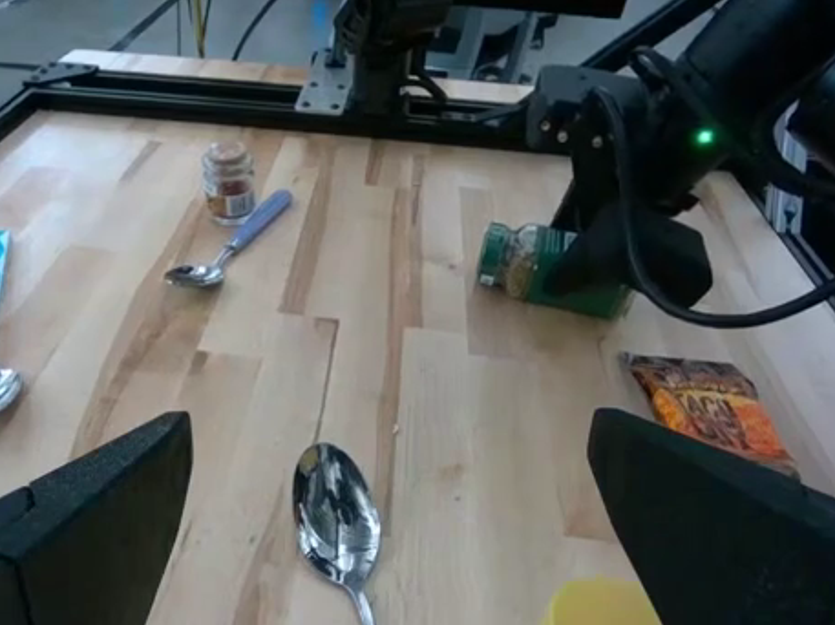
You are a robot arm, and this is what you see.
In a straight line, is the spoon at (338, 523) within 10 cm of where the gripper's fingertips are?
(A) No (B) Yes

(A)

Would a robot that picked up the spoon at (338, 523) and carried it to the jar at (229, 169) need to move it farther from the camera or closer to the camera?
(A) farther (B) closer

(A)

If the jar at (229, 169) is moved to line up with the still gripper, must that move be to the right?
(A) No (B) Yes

(B)

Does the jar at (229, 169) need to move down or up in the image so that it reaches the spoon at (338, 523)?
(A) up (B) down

(B)

